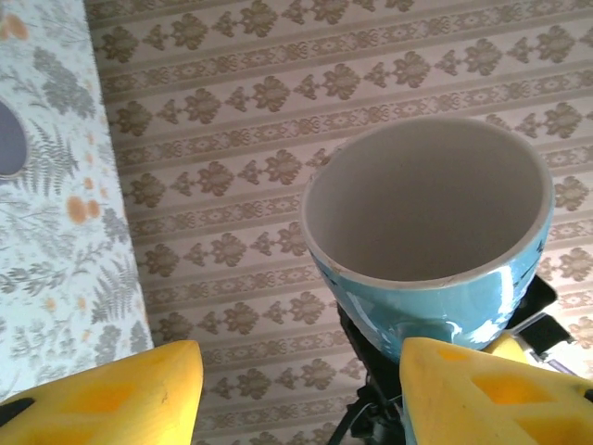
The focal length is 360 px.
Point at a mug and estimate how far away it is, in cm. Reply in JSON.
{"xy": [428, 218], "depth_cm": 16.2}
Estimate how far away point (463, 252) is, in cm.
16.0
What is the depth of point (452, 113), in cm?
67.9
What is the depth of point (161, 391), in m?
0.068
